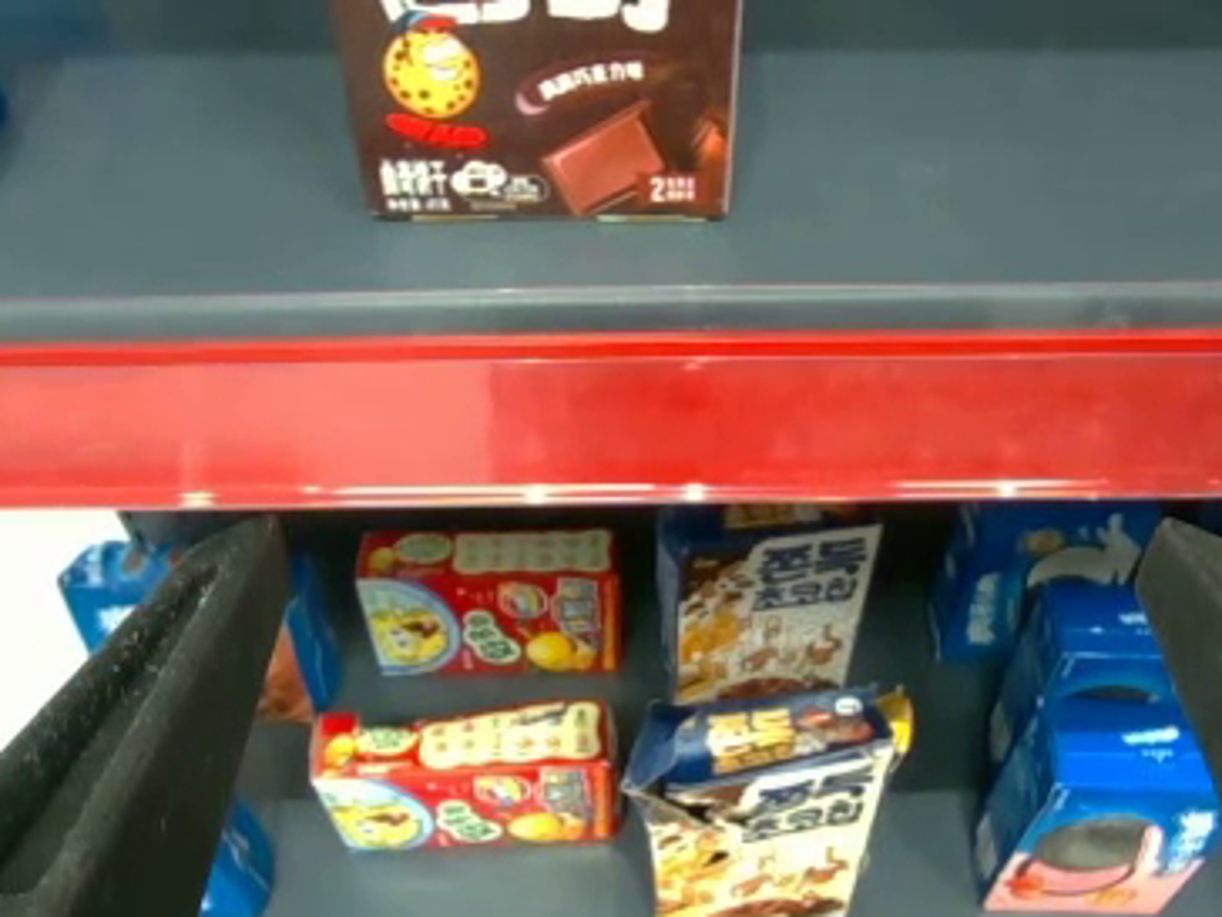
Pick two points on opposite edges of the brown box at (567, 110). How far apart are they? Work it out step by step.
Physical size ≈ 8.8 cm
Edge pixels: (350, 110), (733, 110)
Apparent size = 733 - 350 = 383 px
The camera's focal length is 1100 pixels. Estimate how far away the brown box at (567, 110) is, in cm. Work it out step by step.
Distance from the camera = focal length * physical size / apparent size = 1100 * 8.8 / 383 = 25.3 cm
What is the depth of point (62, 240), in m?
0.271
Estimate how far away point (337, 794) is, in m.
0.551
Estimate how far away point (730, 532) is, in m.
0.539
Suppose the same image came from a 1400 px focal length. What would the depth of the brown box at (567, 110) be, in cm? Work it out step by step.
Distance from the camera = focal length * physical size / apparent size = 1400 * 8.8 / 383 = 32.2 cm
